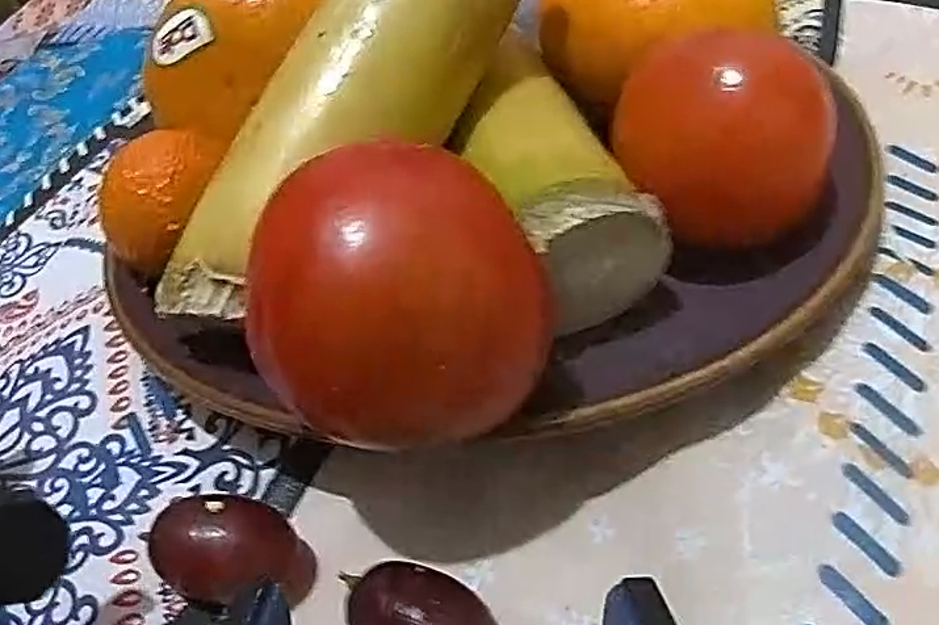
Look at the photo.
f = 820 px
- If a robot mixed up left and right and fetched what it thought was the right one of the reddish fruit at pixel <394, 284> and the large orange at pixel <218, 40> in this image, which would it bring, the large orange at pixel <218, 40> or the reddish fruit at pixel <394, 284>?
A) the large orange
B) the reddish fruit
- A
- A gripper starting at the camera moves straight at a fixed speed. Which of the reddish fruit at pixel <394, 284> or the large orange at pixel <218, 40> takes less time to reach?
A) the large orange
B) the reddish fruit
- B
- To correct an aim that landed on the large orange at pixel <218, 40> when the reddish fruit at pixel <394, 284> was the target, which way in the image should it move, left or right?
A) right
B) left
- A
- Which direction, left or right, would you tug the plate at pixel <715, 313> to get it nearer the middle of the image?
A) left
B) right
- A
